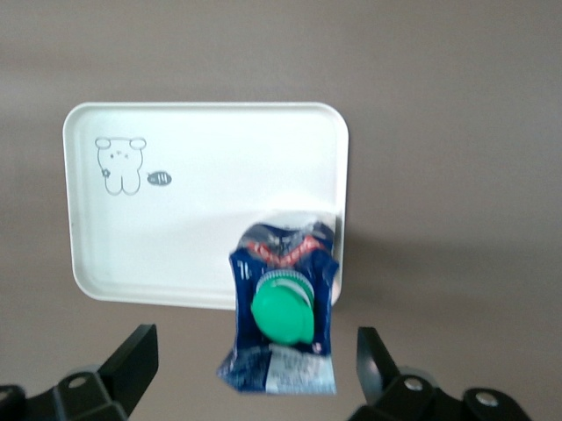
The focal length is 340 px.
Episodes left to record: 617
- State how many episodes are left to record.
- 617 episodes
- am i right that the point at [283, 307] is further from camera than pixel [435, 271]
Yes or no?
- No.
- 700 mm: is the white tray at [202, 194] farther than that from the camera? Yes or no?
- No.
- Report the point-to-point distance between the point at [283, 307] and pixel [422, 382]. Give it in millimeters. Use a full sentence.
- The estimated distance from pixel [422, 382] to the point at [283, 307] is 96 mm.
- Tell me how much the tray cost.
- I can't tell what the tray cost from a photo.
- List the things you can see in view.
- A white tray, a bottle or pouch with a green cap and a blue label, and two black gripper fingers on a plain surface.
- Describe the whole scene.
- A white rectangular tray with rounded corners and a small cartoon animal drawing lies on a plain grayish-brown surface. A blue package with a green cap overlaps the tray's lower right part. Two black gripper fingers reach in from the bottom corners of the view.
